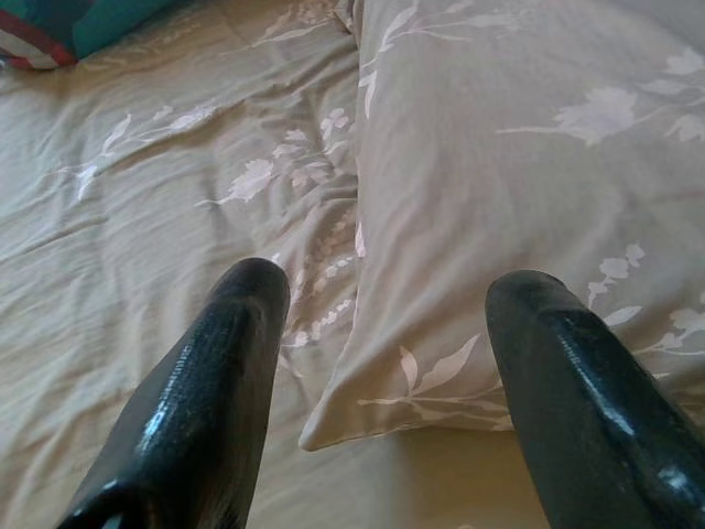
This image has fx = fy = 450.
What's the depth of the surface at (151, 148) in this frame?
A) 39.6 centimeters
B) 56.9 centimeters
B

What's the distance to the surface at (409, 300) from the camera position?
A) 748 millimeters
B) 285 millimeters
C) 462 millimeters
B

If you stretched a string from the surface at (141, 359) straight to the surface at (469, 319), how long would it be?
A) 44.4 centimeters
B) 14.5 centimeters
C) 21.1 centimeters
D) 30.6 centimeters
D

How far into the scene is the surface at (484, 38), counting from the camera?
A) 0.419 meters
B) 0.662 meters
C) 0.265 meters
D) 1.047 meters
A

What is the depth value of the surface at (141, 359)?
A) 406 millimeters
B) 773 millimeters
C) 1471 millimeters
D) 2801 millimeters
A

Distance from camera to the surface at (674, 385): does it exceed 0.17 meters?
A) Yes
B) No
A

